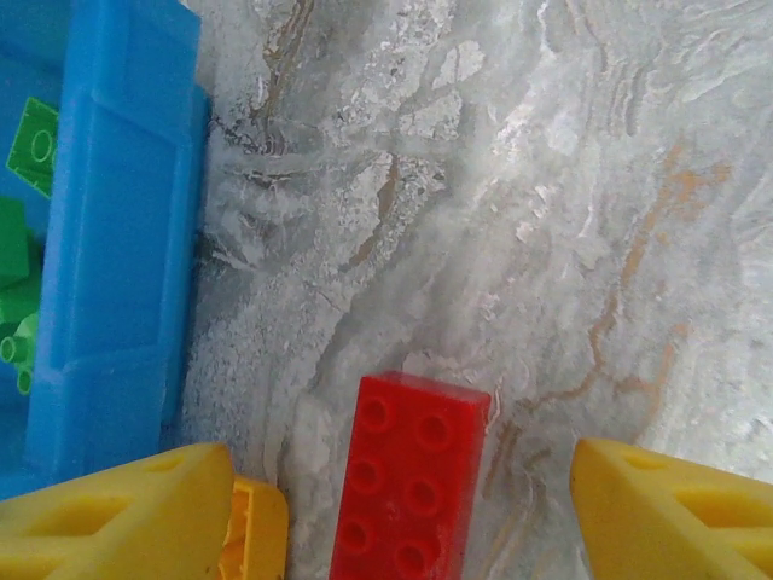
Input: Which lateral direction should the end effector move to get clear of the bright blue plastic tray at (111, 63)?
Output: Right.
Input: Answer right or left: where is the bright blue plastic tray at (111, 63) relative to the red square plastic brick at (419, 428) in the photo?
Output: Left.
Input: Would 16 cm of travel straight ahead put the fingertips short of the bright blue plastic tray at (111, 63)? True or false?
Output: False.
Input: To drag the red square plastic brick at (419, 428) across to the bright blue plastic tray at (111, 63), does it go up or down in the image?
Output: Up.
